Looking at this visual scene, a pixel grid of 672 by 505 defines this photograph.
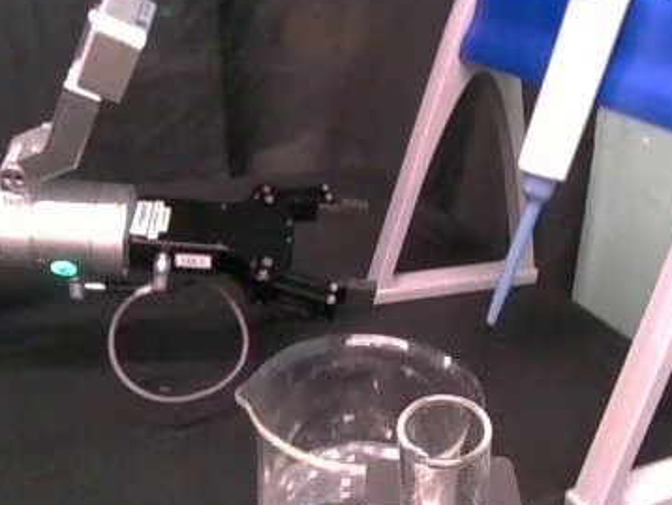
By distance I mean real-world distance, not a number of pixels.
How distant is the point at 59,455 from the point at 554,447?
0.987ft

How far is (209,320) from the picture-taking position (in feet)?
1.905

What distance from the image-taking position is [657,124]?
37.7cm

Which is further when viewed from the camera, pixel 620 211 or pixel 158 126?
pixel 620 211

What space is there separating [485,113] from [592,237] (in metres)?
0.246

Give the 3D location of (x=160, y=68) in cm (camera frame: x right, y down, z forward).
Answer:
(-19.1, -20.2, 82.1)

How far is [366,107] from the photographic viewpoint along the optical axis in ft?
3.080

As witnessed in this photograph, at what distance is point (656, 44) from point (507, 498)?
32.0 centimetres

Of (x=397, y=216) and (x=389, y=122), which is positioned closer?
(x=397, y=216)

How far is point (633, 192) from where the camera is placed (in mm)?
947

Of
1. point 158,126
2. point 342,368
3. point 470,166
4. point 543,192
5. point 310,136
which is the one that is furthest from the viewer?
point 470,166

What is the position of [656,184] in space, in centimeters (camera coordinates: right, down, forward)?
(40.6, -8.6, 91.1)

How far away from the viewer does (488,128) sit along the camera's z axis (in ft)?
3.215

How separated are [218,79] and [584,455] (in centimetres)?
58.4

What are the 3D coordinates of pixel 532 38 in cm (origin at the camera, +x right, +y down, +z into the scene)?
(13.0, -14.2, 48.1)

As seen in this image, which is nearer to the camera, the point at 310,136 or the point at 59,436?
the point at 59,436

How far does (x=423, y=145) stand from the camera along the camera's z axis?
58.2 cm

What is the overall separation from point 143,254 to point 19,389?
0.137 metres

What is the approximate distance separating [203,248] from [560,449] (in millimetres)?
256

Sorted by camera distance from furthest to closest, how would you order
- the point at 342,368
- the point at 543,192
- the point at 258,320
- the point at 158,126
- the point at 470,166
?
the point at 470,166, the point at 158,126, the point at 258,320, the point at 543,192, the point at 342,368

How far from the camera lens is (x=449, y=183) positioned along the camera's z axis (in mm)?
1004

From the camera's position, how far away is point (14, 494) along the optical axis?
0.408 metres

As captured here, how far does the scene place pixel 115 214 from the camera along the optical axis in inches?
17.20
